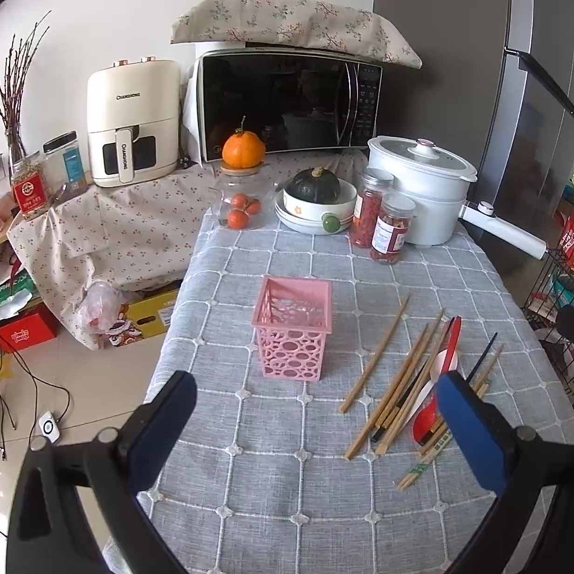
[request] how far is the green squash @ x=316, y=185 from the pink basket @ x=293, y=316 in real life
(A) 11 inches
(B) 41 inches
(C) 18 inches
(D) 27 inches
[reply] A
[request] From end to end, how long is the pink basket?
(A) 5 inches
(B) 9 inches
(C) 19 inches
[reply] A
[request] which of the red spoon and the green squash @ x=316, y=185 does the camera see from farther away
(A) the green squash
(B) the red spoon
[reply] A
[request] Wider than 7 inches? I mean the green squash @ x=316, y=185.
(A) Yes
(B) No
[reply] B
